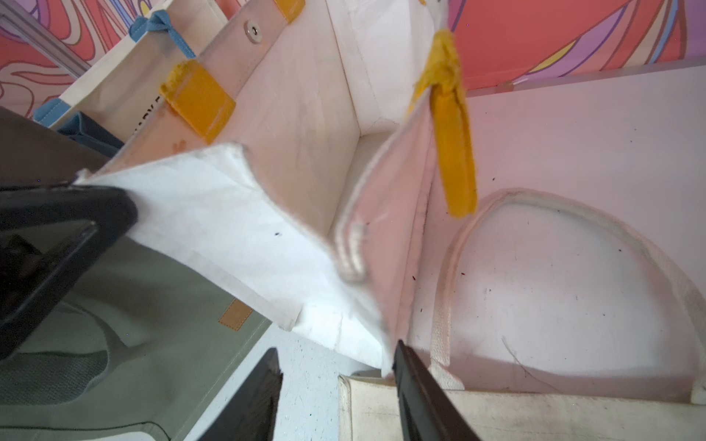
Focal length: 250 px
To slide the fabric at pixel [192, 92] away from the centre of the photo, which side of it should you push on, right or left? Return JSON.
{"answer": "right"}
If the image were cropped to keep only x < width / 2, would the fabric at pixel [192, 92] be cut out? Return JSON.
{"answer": "no"}
